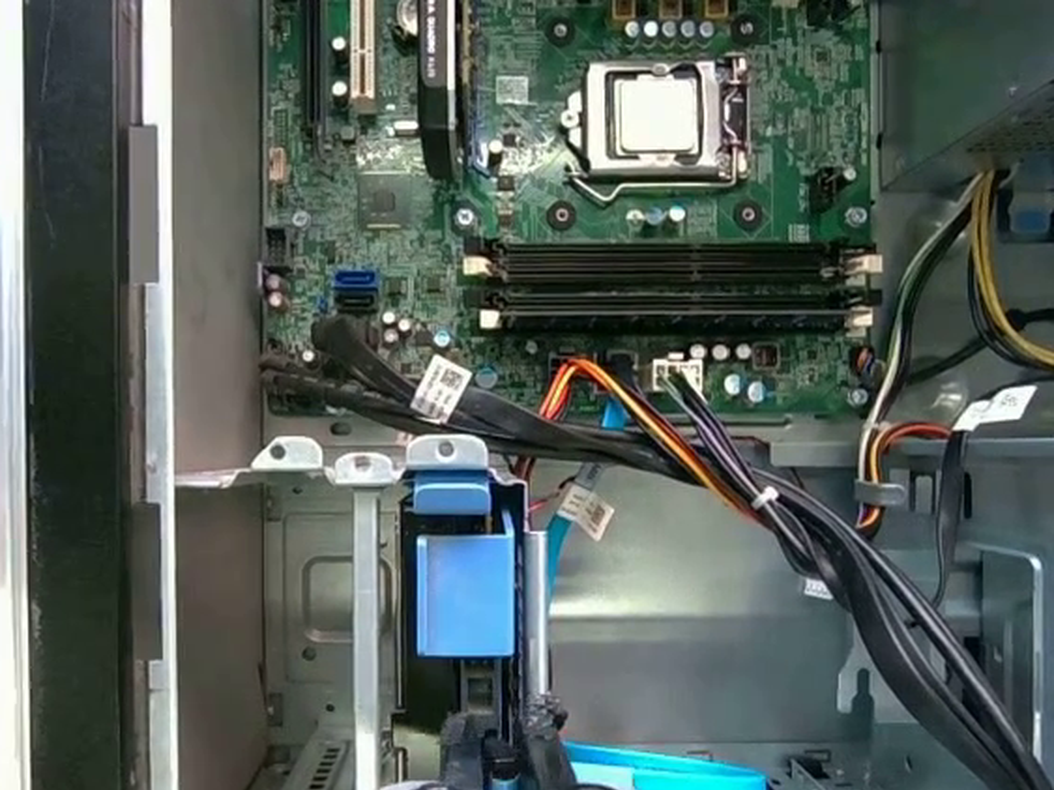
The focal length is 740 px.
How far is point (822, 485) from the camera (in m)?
0.310
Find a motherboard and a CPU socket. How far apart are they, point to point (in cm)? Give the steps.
Motherboard: pixel (523, 186), depth ≈ 29.9 cm
CPU socket: pixel (648, 122), depth ≈ 29.4 cm
Offset across the image ≈ 5.5 cm
Depth offset = 29.9 − 29.4 = 0.5 cm
Straight-line distance = √(offset across the image² + depth offset²) = √(5.5² + 0.5²) = 5.5 cm
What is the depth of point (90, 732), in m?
0.144
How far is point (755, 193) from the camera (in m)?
0.298
